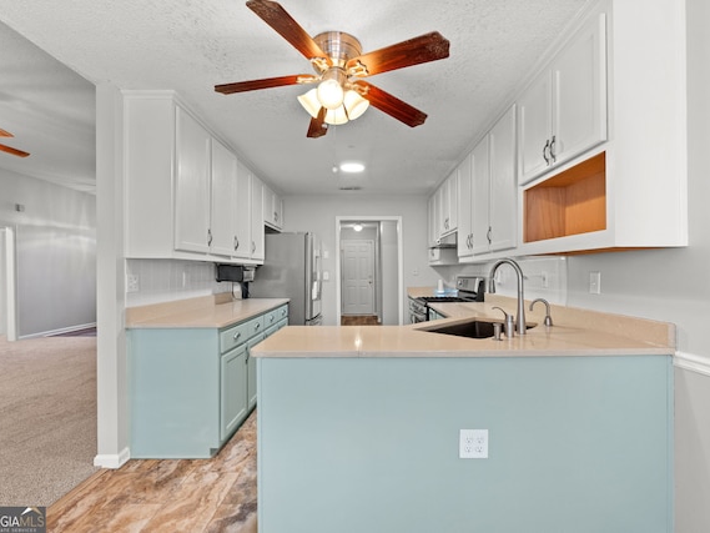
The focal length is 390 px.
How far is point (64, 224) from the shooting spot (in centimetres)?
679

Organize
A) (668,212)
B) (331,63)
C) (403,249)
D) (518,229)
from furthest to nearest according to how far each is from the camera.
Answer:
(403,249) → (518,229) → (331,63) → (668,212)

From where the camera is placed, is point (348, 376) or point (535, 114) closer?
point (348, 376)

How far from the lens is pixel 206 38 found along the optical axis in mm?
1925

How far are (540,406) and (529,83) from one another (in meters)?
1.77

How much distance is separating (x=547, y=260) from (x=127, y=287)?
110 inches

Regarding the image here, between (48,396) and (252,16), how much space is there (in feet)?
12.5

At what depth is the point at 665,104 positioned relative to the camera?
1.45 meters

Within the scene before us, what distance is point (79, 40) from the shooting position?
6.47 ft

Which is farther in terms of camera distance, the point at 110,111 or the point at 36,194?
the point at 36,194

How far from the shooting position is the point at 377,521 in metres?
1.62

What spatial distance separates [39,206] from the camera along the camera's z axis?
20.5ft

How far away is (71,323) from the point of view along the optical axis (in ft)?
23.4

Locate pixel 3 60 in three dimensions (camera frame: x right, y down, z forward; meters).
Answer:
(-2.34, -1.37, 2.64)

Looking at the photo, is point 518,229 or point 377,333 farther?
point 518,229

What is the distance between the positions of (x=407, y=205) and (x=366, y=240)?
4.17 m

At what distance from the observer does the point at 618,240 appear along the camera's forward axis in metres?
1.45

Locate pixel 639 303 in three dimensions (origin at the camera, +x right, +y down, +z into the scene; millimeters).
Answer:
(1297, 171, 1724)

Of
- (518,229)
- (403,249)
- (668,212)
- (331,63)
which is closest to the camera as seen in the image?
(668,212)

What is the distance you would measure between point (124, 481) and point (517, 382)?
2.24 meters

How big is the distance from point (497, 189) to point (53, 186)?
7.08 m

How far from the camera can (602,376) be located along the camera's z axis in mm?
1597

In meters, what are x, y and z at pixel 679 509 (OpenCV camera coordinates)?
(1.33, 0.99, 1.54)
